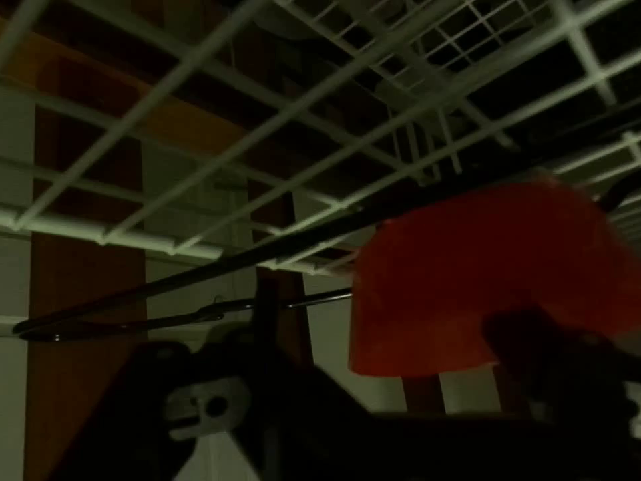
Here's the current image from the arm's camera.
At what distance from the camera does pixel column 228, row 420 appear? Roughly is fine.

Approximately 5 in.

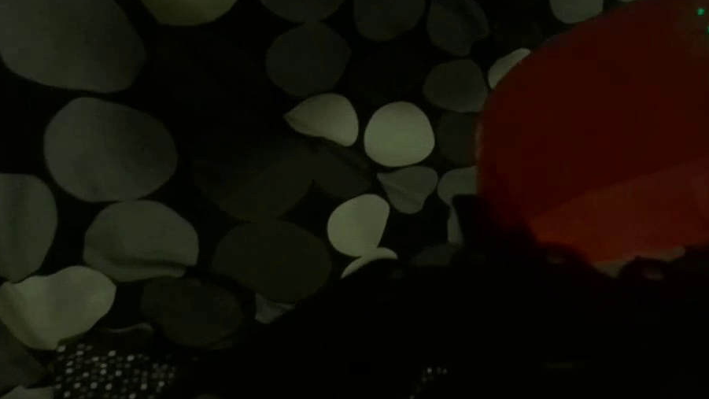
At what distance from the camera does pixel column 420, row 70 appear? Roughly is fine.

Approximately 15 in.

